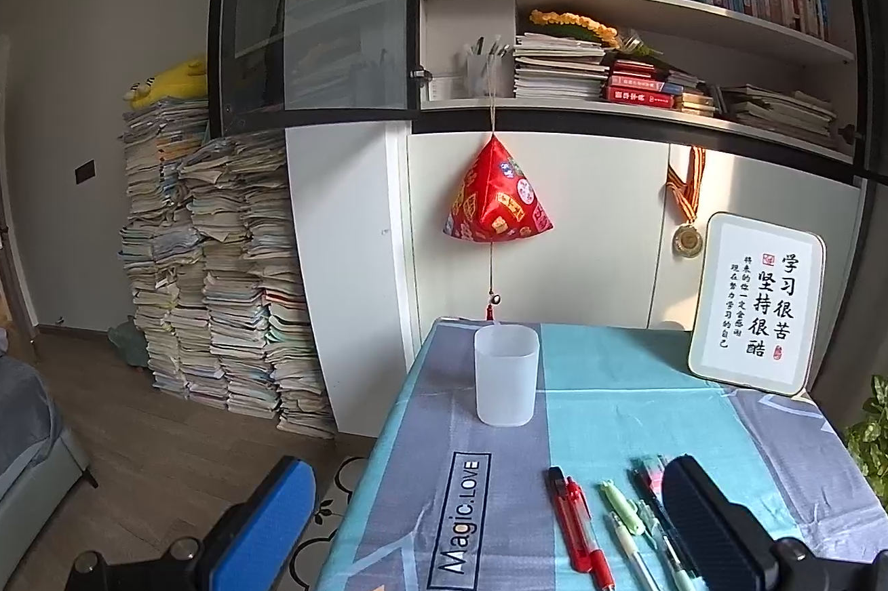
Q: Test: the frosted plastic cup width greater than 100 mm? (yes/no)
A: No
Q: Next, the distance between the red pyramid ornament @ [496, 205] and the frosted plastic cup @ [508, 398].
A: ~357 mm
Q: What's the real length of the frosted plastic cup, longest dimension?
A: ~115 mm
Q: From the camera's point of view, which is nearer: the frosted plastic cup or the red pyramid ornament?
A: The frosted plastic cup
